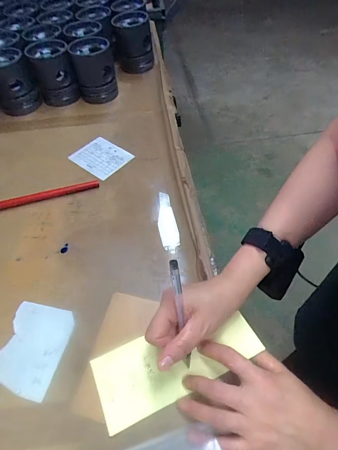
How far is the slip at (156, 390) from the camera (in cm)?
34.9
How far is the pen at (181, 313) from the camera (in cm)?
31.6
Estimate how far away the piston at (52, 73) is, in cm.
71.7
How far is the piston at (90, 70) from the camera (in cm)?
71.9
